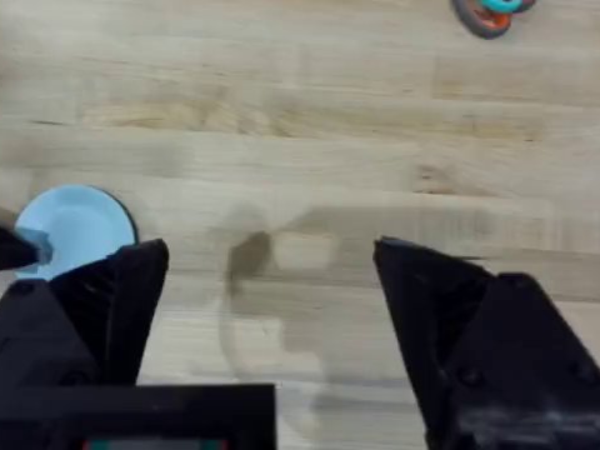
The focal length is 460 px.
[request] How far back from the lens is the spot at pixel <313, 318>? Tell me briefly.
[reply] 42.3 cm from the camera.
[request] camera to the spot at pixel <291, 373> distance pls
Tell me briefly.
[reply] About 41.9 cm.
[request] Depth to the spot at pixel <359, 34>, please. Tell me briefly.
[reply] That's 44.0 cm.
[request] How far is the spot at pixel <578, 49> from where the picture was taken? Tell me briefly.
[reply] Its depth is about 45.2 cm.
[request] Estimate the real-world distance between the spot at pixel <578, 49> and the spot at pixel <313, 318>. Tell me briefly.
[reply] Estimated: 35.9 cm.
